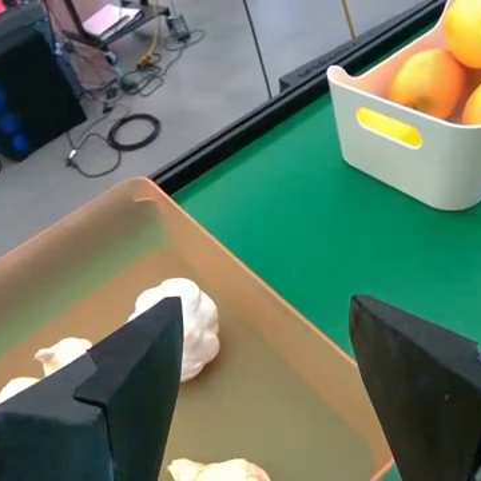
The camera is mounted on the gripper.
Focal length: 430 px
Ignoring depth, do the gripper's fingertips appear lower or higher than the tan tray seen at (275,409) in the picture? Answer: The gripper's fingertips are higher in the picture.
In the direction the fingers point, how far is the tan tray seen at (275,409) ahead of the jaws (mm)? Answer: Close to 110mm.
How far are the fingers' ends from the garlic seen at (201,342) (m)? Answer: Roughly 0.161m.
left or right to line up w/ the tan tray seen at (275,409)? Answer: My answer: right.
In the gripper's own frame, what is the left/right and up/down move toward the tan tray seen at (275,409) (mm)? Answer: You'd move 20mm right and 124mm down.
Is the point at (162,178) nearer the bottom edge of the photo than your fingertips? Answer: No.
